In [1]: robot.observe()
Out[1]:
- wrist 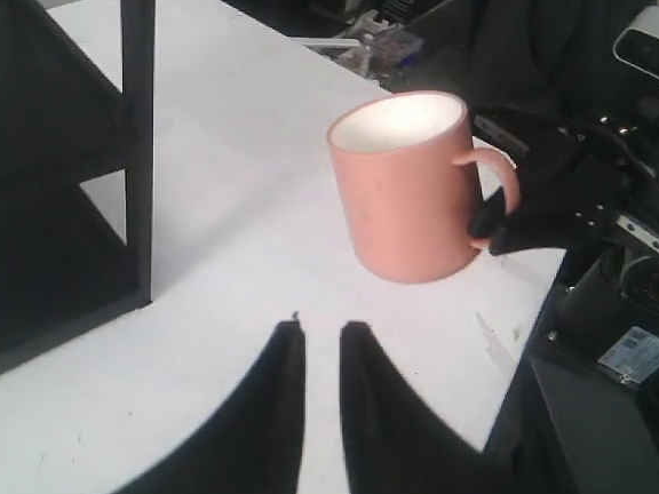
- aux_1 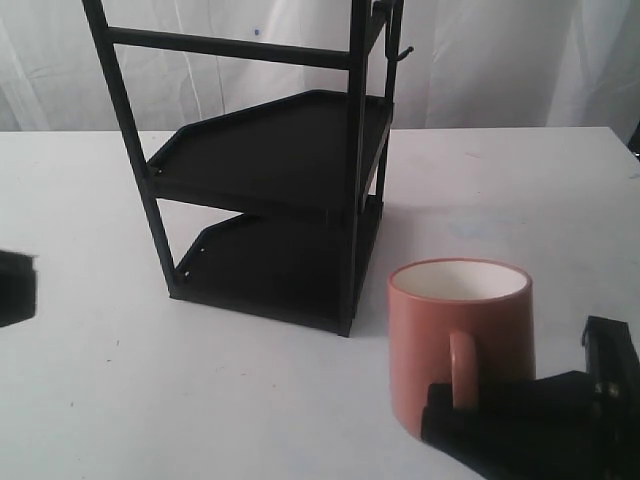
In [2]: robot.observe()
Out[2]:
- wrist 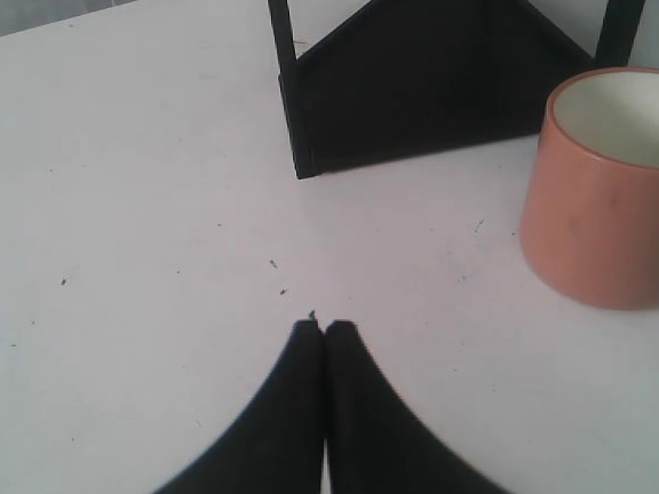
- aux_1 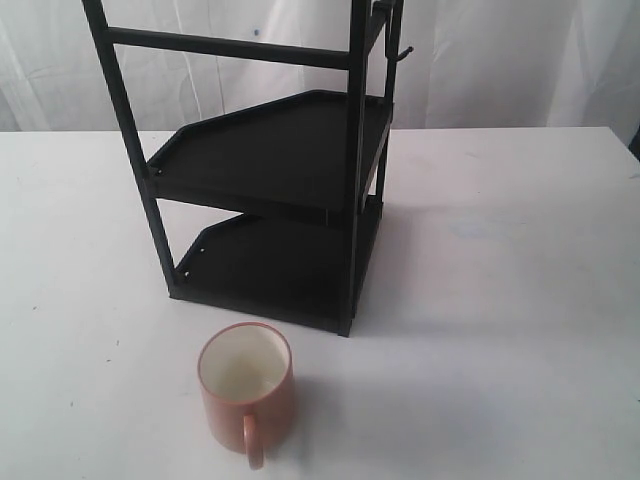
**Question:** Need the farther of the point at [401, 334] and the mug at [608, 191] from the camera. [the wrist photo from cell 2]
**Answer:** The point at [401, 334]

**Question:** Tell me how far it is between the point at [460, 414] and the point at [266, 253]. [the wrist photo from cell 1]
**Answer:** 488 millimeters

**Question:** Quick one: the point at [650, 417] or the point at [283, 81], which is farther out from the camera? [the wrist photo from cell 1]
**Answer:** The point at [283, 81]

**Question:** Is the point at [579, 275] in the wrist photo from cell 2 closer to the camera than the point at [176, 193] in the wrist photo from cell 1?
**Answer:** Yes

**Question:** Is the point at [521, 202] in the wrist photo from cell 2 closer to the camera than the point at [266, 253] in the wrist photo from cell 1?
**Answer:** Yes

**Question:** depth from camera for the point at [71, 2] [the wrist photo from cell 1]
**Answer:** 880 millimeters

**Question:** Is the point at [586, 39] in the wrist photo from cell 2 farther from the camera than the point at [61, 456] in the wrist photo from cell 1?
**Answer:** Yes

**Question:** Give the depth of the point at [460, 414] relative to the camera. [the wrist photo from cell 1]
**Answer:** 83 millimeters

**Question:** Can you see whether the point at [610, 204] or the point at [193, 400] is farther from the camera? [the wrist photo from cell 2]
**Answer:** The point at [193, 400]

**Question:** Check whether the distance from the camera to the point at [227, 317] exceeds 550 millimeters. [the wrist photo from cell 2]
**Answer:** No

